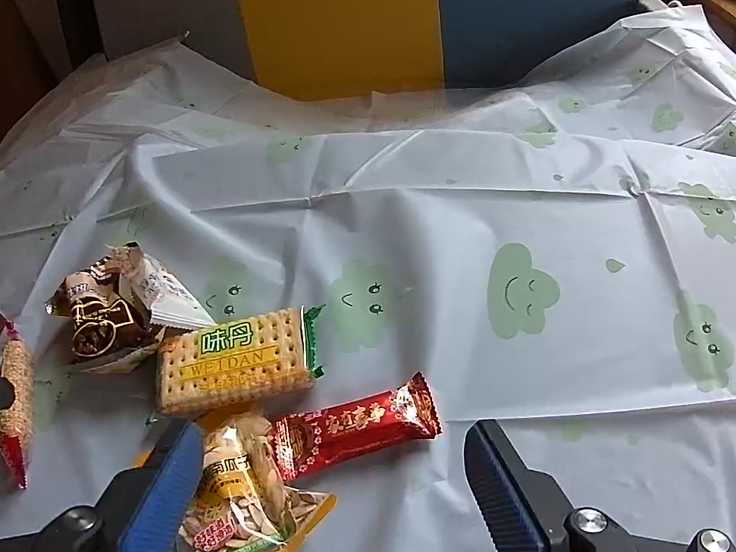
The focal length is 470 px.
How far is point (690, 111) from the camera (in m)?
0.408
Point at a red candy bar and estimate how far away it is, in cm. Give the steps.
Position in the image: (312, 440)
Edges: (273, 455), (433, 403)
Size in the image = √((433 - 273)² + (455 - 403)²) = 168 px
Physical size ≈ 8.1 cm
Distance from the camera = focal length · physical size / size in the image = 470 · 8.1 / 168 = 22.7 cm
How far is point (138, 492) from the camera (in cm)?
7.9
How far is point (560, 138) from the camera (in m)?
0.335
